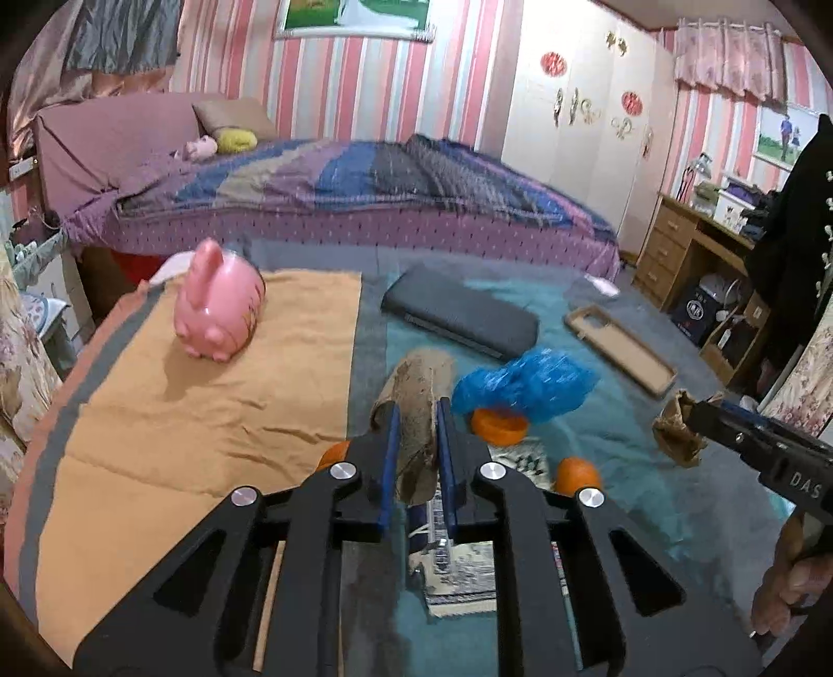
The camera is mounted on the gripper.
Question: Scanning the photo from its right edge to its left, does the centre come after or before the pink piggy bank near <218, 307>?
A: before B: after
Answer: A

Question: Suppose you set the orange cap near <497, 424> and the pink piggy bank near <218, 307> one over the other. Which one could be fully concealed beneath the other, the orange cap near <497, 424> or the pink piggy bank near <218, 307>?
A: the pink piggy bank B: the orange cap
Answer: B

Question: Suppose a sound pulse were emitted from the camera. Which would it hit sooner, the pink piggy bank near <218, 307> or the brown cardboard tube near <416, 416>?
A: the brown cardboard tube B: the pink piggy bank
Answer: A

